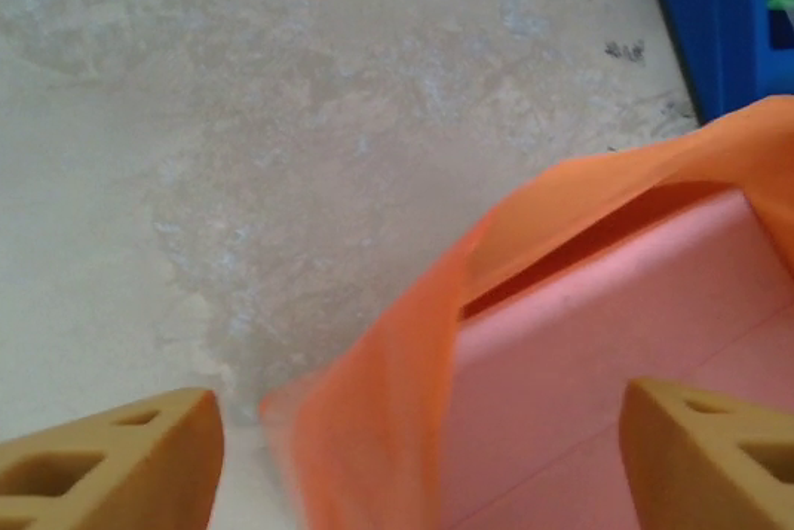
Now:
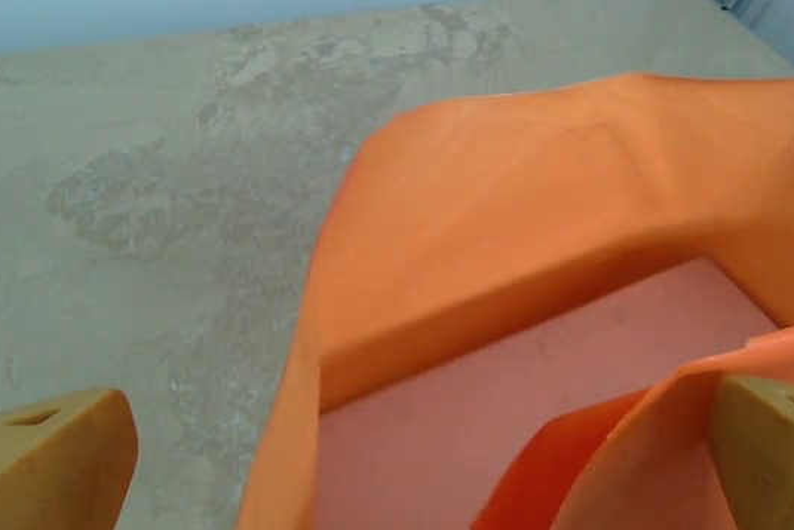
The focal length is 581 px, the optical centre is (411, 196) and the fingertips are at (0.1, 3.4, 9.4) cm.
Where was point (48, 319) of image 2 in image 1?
[12, 156]
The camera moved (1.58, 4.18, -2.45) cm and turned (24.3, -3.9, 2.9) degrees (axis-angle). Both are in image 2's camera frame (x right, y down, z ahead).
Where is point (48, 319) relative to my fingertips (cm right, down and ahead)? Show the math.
Same point in image 1: (12, 156)
Lens distortion: small
Corrected for the turn = (12, 156) rotated by (-24.3, 3.9, -2.9) degrees = (48, 428)
Disparity in y = 428 − 319 = 109 px
Pixels from centre = 428 − 196 = 232 px
Depth = (focal length × move down − pixels from centre × move ahead) / disparity = (581 × 4.18 − 232 × (-2.45)) / 109 = (2428.58 − (-568.4)) / 109 = 2996.98 / 109 = 27.5 cm
Right of the camera ≈ -17.4 cm
Down from the camera ≈ 5.9 cm
From the fingertips = (right, down, depth) − fingertips = (-17.4, 5.9, 27.5) − (0.1, 3.4, 9.4) = (-17.5, 2.5, 18.1) cm
If I closed now, would that point be between the fingertips? no
